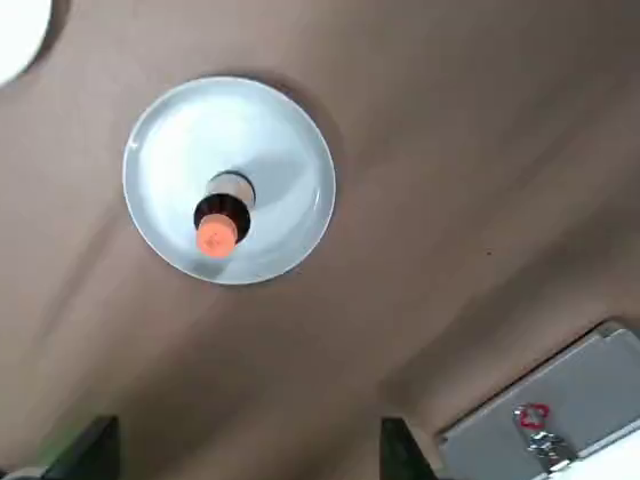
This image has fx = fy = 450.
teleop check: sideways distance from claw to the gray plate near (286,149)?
1.3 cm right, approximately.
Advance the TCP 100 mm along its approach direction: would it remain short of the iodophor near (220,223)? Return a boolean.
true
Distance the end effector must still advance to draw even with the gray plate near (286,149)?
23.9 cm.
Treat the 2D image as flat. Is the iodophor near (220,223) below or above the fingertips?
The iodophor near (220,223) appears above the fingertips in the 2D image.
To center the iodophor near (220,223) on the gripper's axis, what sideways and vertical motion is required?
It's 3.4 cm left and 7.0 cm up.
